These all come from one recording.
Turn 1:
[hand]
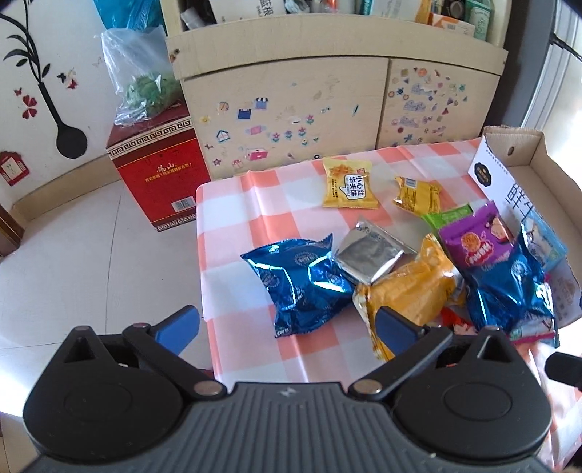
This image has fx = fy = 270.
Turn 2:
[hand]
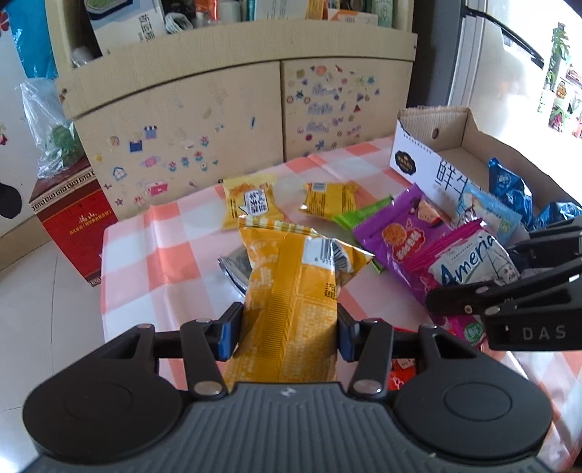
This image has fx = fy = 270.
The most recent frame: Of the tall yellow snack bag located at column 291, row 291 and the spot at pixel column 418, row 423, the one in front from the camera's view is the spot at pixel column 418, row 423.
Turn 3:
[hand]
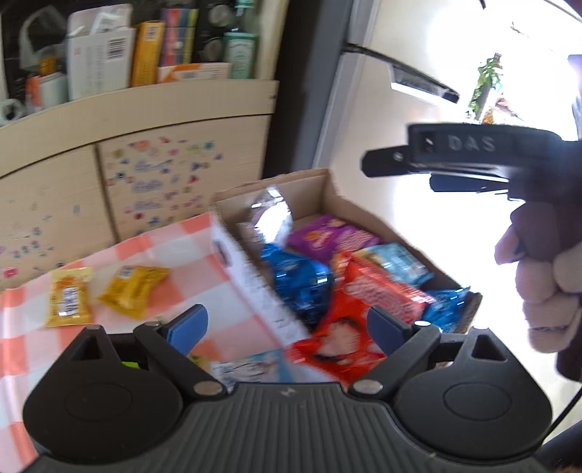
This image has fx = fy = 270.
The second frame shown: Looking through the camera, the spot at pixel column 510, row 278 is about 4.8 in away.
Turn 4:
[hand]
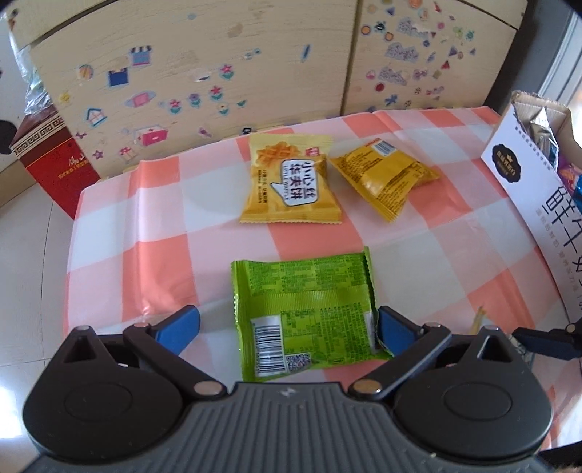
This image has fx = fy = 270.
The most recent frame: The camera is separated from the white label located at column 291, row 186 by 7.3 in.
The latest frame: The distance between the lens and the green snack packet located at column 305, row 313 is 5.7 in.
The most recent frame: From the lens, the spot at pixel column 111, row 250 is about 6.7 in away.
